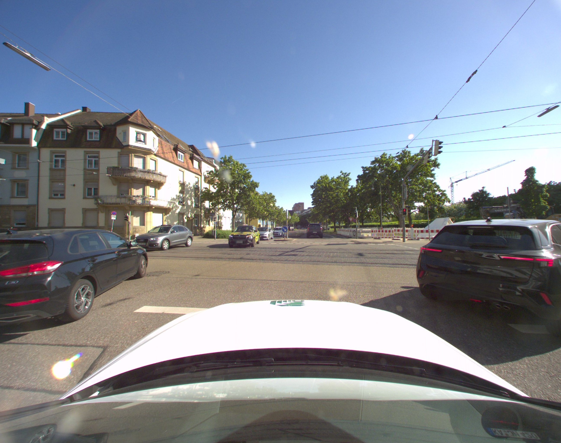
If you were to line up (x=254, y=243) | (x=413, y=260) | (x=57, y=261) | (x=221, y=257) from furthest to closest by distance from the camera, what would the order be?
(x=254, y=243) → (x=221, y=257) → (x=413, y=260) → (x=57, y=261)

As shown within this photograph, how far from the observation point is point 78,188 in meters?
24.9

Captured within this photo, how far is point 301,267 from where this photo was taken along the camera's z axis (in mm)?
7014

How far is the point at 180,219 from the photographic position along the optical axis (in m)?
33.3

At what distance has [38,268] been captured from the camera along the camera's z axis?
2974 millimetres

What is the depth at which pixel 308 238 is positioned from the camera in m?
25.7

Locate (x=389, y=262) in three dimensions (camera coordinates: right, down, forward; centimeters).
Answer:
(383, 153, 770)

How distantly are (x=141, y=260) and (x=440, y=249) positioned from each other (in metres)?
7.01

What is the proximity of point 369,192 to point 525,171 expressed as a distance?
16149mm

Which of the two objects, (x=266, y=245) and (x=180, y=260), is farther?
(x=266, y=245)

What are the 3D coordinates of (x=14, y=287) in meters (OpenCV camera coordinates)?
(-3.48, 0.85, 2.70)

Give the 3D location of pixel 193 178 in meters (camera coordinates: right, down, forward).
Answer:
(-15.90, -7.13, 36.81)

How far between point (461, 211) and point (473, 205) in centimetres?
3200

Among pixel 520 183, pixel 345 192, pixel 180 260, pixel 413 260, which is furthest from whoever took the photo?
pixel 345 192

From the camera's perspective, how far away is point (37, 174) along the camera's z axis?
24.7 m

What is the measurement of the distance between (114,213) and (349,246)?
26.0 meters

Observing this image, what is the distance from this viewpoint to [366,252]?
1075 cm

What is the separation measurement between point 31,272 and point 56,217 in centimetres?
3226

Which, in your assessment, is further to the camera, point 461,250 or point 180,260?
point 180,260

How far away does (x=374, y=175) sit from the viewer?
108ft

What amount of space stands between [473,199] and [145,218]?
1917 inches

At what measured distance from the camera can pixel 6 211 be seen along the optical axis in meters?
24.3

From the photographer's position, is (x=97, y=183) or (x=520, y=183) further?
(x=97, y=183)
